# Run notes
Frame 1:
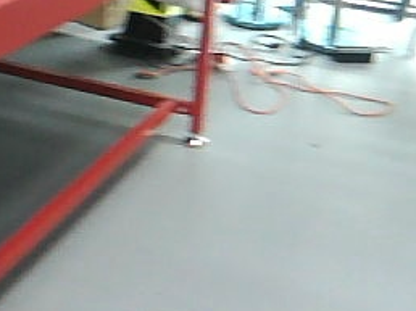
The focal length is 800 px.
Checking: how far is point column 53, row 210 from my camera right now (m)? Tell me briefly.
1.98 metres, roughly.
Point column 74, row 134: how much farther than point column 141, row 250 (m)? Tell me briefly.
Estimated 0.58 metres.
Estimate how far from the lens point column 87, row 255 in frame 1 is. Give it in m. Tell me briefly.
Looks like 2.03 metres.
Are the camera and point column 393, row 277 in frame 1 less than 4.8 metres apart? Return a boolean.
True
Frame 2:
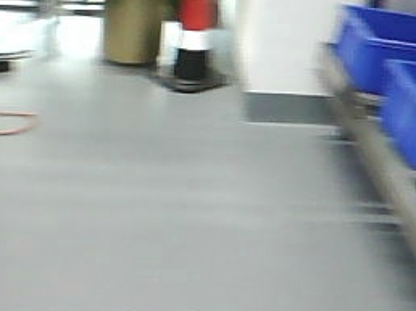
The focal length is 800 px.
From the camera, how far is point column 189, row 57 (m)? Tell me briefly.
Looks like 3.04 metres.
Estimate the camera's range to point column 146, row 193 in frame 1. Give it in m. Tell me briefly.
2.33 metres, roughly.
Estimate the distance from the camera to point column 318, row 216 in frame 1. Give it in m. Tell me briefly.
2.29 metres, roughly.
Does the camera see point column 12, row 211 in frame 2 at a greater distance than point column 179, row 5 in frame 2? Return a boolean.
False
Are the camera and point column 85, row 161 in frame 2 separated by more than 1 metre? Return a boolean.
True
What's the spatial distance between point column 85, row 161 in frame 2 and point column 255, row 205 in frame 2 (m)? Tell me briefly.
Close to 0.55 metres.
